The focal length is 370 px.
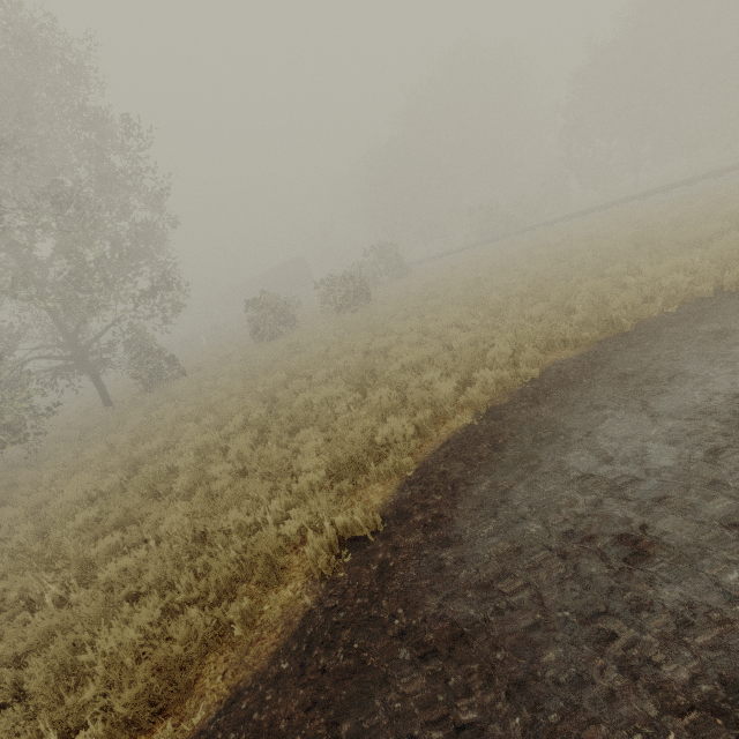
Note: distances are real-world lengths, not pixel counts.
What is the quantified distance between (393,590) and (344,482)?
195 cm

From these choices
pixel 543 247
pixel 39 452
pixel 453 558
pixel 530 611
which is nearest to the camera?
pixel 530 611

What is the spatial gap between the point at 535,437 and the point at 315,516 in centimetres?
334

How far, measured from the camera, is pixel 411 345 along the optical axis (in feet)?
35.2

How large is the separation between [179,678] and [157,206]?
2166cm

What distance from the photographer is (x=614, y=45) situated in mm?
26422

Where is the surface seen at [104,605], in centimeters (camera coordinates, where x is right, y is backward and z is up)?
(-343, -478, -305)

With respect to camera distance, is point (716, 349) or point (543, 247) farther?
point (543, 247)

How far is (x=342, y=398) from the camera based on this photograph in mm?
8742

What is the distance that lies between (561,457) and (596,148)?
32449 millimetres

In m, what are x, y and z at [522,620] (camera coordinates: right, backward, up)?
(1.31, -3.18, -2.16)

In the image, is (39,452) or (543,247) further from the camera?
(543,247)

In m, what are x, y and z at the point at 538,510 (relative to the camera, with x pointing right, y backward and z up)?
(1.92, -4.19, -1.60)

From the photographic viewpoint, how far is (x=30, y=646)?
14.5ft

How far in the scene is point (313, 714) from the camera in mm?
3047

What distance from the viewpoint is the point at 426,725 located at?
273 cm

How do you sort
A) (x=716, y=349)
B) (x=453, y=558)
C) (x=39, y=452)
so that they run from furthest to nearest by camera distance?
(x=39, y=452), (x=716, y=349), (x=453, y=558)

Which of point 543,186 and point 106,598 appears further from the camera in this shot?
point 543,186

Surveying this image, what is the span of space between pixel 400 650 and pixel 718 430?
4408mm

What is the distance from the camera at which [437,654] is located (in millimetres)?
3156

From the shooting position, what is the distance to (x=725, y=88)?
2320cm
